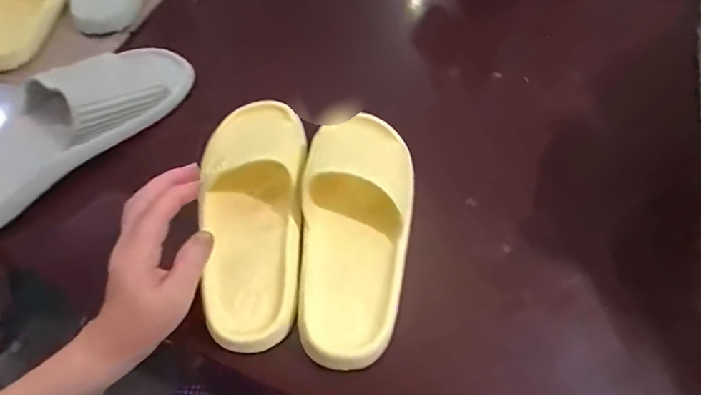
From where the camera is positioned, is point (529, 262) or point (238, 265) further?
point (529, 262)

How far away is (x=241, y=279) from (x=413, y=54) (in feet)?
2.280

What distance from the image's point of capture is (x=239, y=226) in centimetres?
44.1

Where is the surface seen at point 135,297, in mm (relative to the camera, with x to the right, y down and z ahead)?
(-156, 73, 333)

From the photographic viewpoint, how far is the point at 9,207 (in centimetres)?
44.8

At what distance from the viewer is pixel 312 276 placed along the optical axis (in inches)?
15.95

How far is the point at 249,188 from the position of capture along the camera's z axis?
45.6 centimetres

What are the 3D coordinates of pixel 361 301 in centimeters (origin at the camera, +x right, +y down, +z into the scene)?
(0.9, 8.8, 38.8)

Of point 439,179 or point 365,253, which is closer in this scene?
point 365,253

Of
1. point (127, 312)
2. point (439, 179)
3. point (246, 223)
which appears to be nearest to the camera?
point (127, 312)

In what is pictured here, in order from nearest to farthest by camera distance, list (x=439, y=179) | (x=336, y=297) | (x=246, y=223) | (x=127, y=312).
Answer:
(x=127, y=312) → (x=336, y=297) → (x=246, y=223) → (x=439, y=179)

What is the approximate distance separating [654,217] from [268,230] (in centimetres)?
45.6

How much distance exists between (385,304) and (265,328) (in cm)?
10.2

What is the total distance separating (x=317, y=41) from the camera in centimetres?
74.8

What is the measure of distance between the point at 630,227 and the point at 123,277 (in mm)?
547

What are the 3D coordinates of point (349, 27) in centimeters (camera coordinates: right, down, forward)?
(-0.2, -28.9, 77.9)

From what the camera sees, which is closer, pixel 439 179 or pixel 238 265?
pixel 238 265

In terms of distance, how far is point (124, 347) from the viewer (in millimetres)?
336

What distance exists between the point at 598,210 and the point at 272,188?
394 mm

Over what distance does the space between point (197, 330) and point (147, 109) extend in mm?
253

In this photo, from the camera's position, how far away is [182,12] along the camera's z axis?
23.98 inches

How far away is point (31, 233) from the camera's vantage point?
47.4 centimetres

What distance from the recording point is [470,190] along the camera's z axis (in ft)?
1.775
